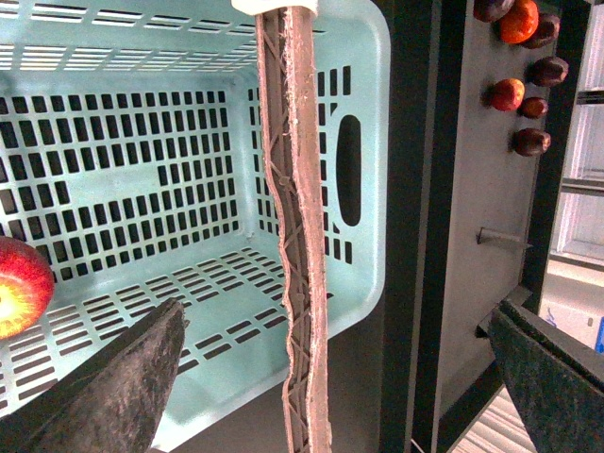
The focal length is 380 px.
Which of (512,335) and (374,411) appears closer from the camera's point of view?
(512,335)

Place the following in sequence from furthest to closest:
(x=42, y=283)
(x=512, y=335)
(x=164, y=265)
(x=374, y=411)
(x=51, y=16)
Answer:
(x=374, y=411), (x=164, y=265), (x=42, y=283), (x=51, y=16), (x=512, y=335)

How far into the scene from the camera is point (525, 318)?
3.45 inches

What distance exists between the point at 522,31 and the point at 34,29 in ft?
3.209

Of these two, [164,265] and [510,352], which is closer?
[510,352]

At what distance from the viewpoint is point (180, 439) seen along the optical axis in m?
0.251

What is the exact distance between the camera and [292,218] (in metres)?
0.127

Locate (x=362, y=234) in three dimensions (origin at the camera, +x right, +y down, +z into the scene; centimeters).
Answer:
(6.1, 0.3, 37.5)

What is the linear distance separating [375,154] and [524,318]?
26.9 centimetres

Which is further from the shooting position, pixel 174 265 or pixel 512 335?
pixel 174 265

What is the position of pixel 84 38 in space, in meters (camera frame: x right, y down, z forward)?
(-0.146, -0.130, 0.251)

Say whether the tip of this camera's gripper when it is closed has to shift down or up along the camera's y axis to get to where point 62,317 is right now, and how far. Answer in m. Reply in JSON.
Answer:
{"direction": "down", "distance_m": 0.056}

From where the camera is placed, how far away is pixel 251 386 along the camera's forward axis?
0.285 m

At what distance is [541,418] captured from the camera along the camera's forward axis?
0.083 metres

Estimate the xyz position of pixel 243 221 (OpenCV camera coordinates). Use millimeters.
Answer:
(-73, -12, 479)

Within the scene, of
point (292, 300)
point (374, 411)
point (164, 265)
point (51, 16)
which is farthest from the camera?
point (374, 411)

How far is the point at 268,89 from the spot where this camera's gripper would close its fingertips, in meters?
0.070

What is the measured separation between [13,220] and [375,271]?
0.332 meters

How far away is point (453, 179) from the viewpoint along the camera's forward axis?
2.323ft

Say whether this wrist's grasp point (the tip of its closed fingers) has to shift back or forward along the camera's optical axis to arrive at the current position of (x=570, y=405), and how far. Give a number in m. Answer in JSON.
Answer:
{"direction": "back", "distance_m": 0.027}

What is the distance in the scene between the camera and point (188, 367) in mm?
297

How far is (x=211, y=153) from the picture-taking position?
0.431 m

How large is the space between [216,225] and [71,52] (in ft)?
0.752

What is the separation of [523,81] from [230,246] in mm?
997

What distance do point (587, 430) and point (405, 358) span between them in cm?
72.4

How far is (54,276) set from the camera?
1.141 ft

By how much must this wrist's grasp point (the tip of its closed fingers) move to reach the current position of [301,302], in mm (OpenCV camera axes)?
(-9, 5, 36)
